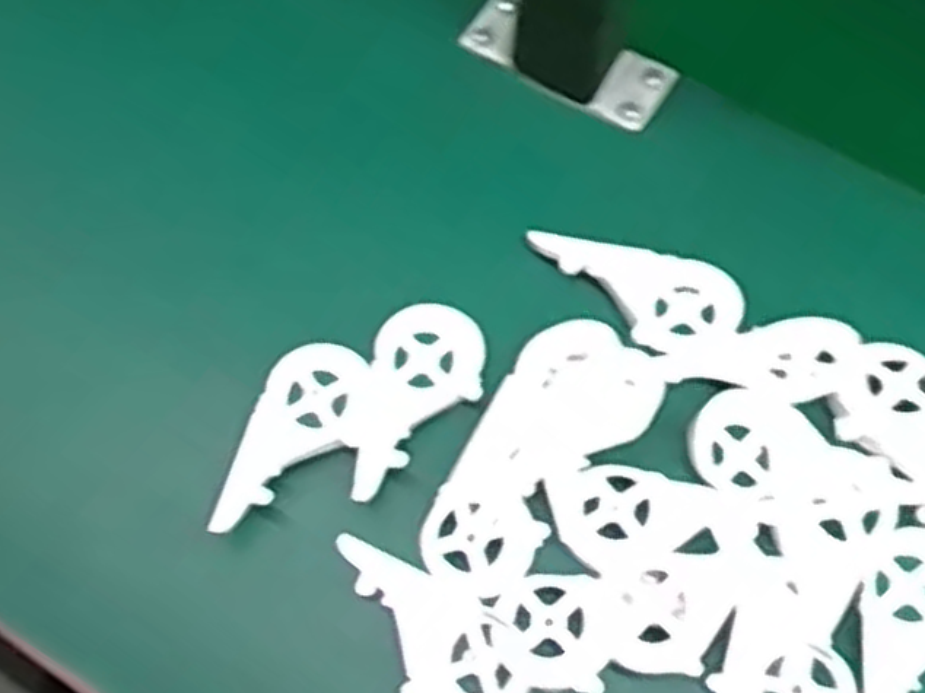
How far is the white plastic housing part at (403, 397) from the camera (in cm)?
44.7
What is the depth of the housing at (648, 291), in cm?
47.2
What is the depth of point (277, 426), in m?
0.443
